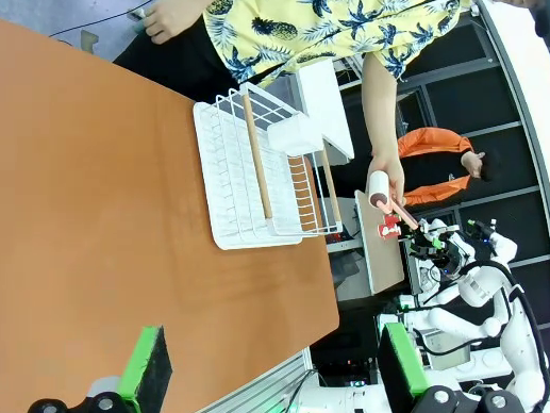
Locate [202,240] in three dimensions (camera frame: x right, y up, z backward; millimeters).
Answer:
(-134, -62, -705)

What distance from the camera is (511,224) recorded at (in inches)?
136.40

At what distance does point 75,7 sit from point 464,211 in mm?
3782

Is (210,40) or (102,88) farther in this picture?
(210,40)

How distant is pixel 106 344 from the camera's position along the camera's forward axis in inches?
17.90

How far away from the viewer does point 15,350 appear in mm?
336

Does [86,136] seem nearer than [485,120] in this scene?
Yes

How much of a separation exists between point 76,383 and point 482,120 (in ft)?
13.744

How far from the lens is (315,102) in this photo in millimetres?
1633

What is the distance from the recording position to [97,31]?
1655mm

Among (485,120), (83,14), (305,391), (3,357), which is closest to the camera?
(3,357)

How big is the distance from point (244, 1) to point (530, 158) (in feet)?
12.406

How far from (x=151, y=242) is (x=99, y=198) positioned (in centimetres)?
11.5

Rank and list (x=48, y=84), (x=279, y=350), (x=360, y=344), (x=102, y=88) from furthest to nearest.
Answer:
(x=360, y=344) → (x=279, y=350) → (x=102, y=88) → (x=48, y=84)

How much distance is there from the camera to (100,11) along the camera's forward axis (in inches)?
67.13

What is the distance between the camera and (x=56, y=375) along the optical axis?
0.374 metres

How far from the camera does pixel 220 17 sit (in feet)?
2.530

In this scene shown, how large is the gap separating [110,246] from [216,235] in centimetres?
26.0

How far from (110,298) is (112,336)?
5.3cm

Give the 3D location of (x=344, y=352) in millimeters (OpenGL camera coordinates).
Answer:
(460, -961, -2393)

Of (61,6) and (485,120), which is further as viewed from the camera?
(485,120)

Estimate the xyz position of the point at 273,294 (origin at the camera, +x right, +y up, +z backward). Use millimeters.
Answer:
(-2, -208, -898)

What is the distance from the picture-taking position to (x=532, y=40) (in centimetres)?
317.5
